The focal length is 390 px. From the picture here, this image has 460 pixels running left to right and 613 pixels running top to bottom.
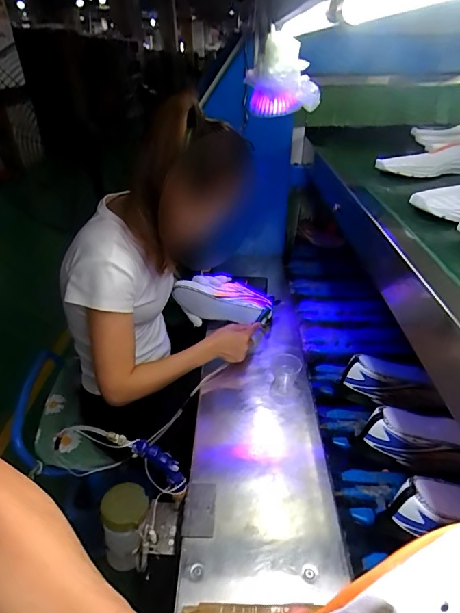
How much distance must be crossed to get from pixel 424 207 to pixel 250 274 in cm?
68.2

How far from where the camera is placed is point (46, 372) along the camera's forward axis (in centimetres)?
106.7

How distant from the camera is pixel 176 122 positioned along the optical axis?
2.041ft

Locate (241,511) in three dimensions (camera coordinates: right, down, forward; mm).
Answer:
(19, 318, 603)

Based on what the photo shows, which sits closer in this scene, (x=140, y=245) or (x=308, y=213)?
(x=140, y=245)

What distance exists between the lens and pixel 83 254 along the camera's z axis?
68.3cm

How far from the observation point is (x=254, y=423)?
0.783m

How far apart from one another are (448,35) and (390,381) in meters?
0.621

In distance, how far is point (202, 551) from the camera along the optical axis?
1.833ft

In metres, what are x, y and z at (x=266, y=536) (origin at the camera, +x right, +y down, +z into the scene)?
(0.054, 0.340, 0.573)

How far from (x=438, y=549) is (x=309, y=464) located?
50.9 cm

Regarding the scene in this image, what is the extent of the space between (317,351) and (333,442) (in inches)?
11.02

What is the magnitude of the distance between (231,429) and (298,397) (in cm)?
15.5

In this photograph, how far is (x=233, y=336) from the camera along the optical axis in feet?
2.807

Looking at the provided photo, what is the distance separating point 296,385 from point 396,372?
0.211 meters

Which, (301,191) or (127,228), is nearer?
(127,228)

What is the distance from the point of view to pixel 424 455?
666 millimetres

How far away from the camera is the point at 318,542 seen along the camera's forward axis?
1.867 feet

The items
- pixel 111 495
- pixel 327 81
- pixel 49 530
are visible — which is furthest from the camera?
pixel 327 81

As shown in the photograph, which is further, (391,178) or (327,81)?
(327,81)

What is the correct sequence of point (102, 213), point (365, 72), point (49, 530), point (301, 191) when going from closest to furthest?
point (49, 530)
point (102, 213)
point (365, 72)
point (301, 191)

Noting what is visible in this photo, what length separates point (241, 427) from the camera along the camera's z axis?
2.538 feet

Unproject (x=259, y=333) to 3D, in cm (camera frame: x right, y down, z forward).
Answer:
(7.6, 7.1, 101.7)
